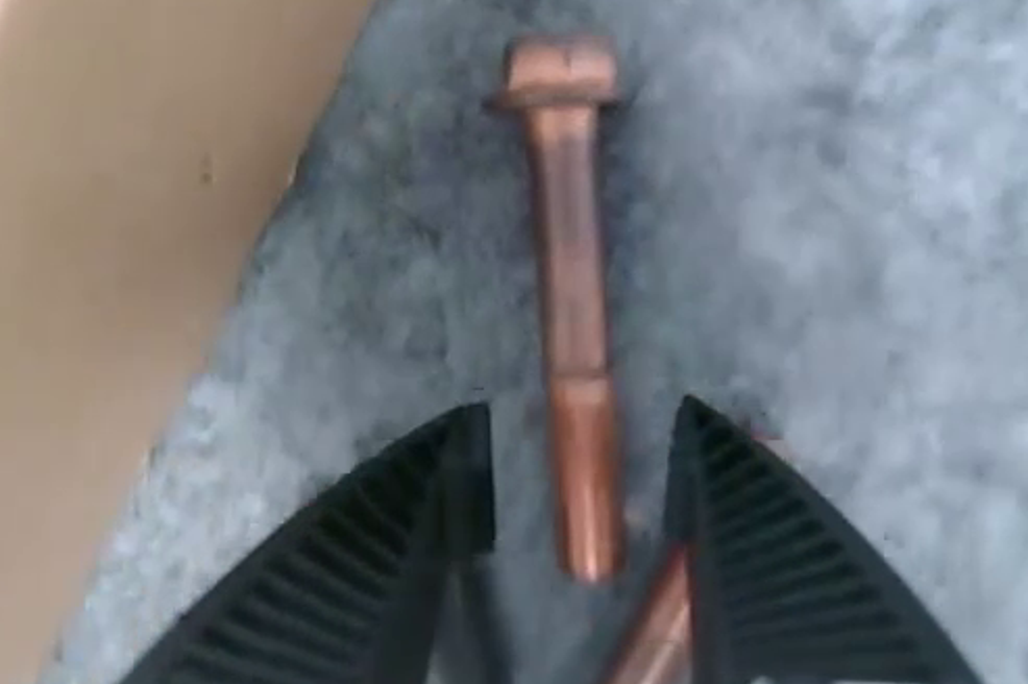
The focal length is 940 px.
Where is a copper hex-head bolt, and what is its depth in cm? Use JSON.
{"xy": [557, 80], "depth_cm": 12.3}
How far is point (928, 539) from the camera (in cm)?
12.9
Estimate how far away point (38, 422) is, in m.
0.112
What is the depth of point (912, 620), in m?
0.090
